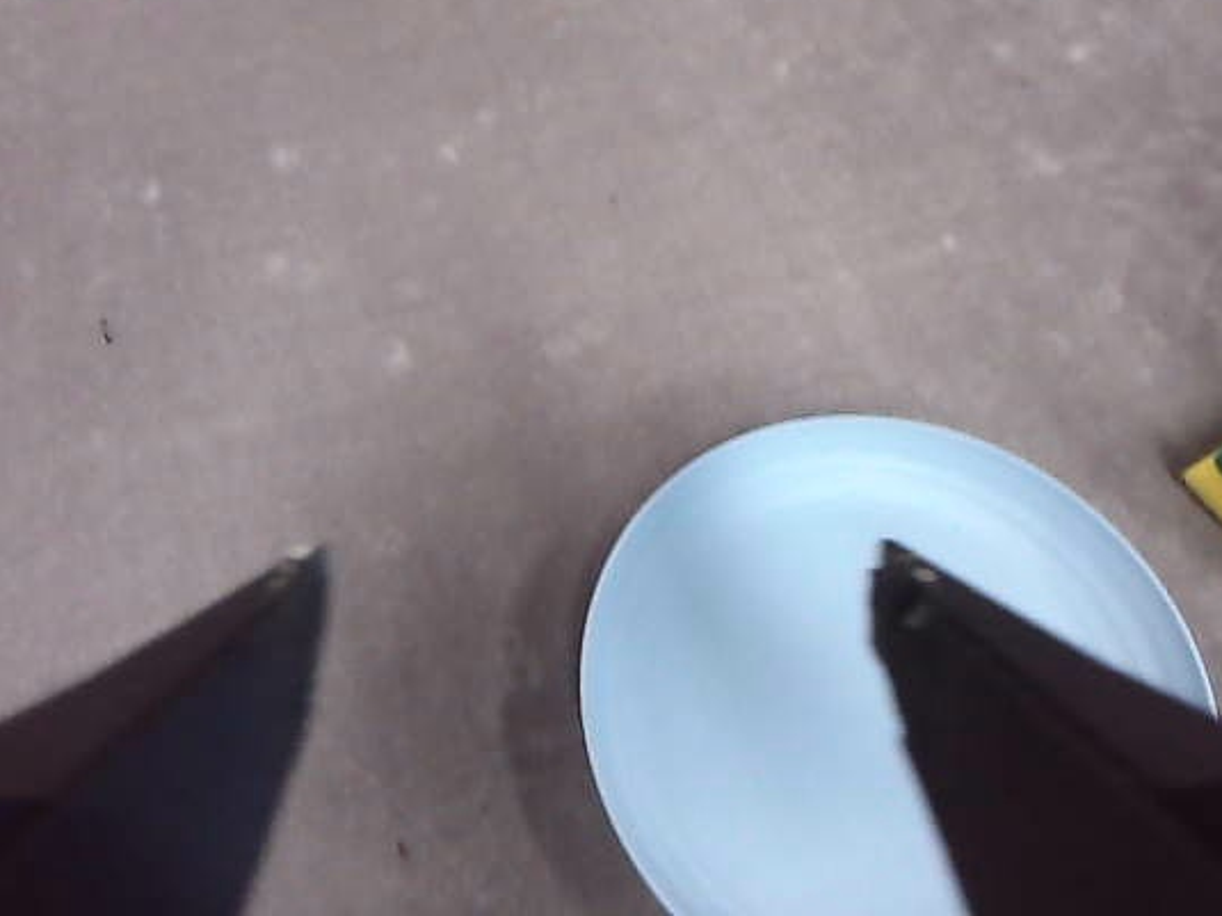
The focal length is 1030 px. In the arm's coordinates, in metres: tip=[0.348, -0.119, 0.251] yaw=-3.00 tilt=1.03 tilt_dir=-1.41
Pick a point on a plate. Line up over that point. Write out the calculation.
Plate: at (752, 773)
Where the gripper would land: below the picture
Offset right in the picture ≈ 0.041 m
Offset up in the picture ≈ 0.049 m
Picture right, in the arm's axes = (cos(yaw), sin(yaw)) = (cos(-3.00), sin(-3.00)) = (-0.990, -0.141)
Picture up, in the arm's axes = (-sin(yaw), cos(yaw)) = (0.141, -0.990)
Move = offset right × picture right + offset up × picture up = 0.041 × (-0.990, -0.141) + 0.049 × (0.141, -0.990) = (-0.034, -0.054) m
Target = tip + move = (0.348, -0.119) + (-0.034, -0.054) = (0.314, -0.173) m
Length of the move = √((-0.034)² + (-0.054)²) = 0.064 m
Lined up to begin with (within 0.02 m)? 0.064 ≥ 0.02, so no
